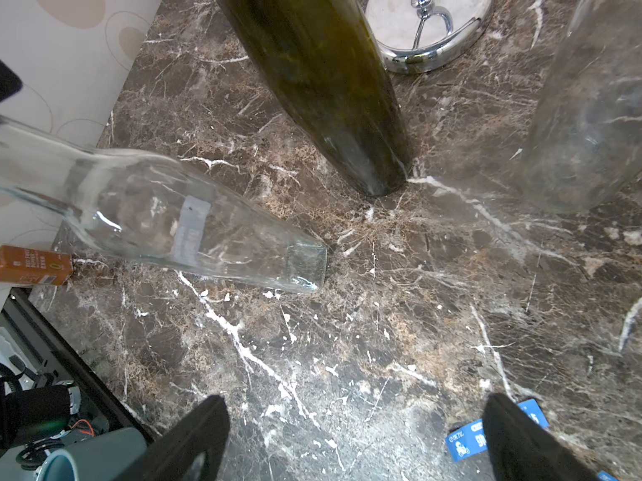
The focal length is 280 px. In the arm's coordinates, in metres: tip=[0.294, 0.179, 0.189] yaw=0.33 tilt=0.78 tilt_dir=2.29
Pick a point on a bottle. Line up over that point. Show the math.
Bottle: at (308, 40)
Where the gripper would land: (426, 357)
Error right in the image ≈ -0.026 m
Error up in the image ≈ 0.155 m
Image right, in the arm's axes = (cos(yaw), sin(yaw)) = (cos(0.33), sin(0.33)) = (0.946, 0.324)
Image up, in the arm's axes = (-sin(yaw), cos(yaw)) = (-0.324, 0.946)
Move = error right × image right + error up × image up = -0.026 × (0.946, 0.324) + 0.155 × (-0.324, 0.946) = (-0.075, 0.138) m
Target = tip + move = (0.294, 0.179) + (-0.075, 0.138) = (0.219, 0.317) m
Distance to move = √((-0.075)² + 0.138²) = 0.157 m
Lined up already (within 0.02 m)? 0.157 ≥ 0.02, so no
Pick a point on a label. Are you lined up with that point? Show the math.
Label: at (188, 237)
Where the gripper would land: (426, 357)
Error right in the image ≈ -0.111 m
Error up in the image ≈ 0.072 m
Image right, in the arm's axes = (cos(yaw), sin(yaw)) = (cos(0.33), sin(0.33)) = (0.946, 0.324)
Image up, in the arm's axes = (-sin(yaw), cos(yaw)) = (-0.324, 0.946)
Move = error right × image right + error up × image up = -0.111 × (0.946, 0.324) + 0.072 × (-0.324, 0.946) = (-0.128, 0.032) m
Target = tip + move = (0.294, 0.179) + (-0.128, 0.032) = (0.166, 0.211) m
Distance to move = √((-0.128)² + 0.032²) = 0.132 m
Lined up (within 0.02 m)? 0.132 ≥ 0.02, so no
